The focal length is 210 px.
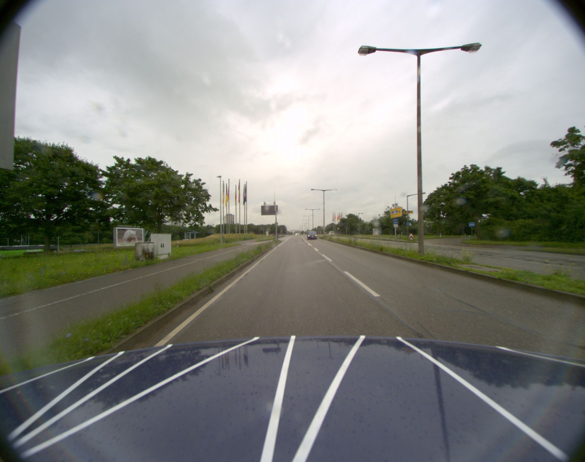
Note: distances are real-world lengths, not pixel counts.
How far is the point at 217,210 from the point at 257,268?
2614 centimetres

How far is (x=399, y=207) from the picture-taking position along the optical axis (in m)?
29.8

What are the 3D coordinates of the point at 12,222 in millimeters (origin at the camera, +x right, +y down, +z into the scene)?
(-34396, -1357, 25093)

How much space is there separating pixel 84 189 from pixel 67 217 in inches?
178

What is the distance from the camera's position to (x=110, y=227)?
2922 cm

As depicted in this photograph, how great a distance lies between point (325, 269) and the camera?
8.93 metres

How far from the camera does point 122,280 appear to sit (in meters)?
6.78

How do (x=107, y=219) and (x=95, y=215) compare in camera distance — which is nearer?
(x=95, y=215)

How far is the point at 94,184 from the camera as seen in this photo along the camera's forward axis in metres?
25.8

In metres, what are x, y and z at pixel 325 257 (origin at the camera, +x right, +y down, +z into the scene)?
(2.01, 1.50, 12.93)

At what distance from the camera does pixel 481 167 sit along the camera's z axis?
29410 millimetres

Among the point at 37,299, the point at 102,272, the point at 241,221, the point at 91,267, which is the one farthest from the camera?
the point at 241,221

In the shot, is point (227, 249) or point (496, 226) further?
point (496, 226)

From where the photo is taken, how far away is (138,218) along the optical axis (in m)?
27.3

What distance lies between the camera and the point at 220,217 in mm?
25075

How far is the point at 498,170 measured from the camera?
3025 centimetres

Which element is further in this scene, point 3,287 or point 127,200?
point 127,200

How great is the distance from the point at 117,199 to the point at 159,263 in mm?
24418

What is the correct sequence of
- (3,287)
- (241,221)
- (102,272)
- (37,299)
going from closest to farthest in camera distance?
(37,299)
(3,287)
(102,272)
(241,221)

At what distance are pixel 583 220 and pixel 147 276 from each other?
33558 mm

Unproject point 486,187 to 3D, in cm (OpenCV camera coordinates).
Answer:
(2641, -623, 2817)

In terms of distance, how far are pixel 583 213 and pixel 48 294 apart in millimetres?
34595

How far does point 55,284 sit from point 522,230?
3977cm
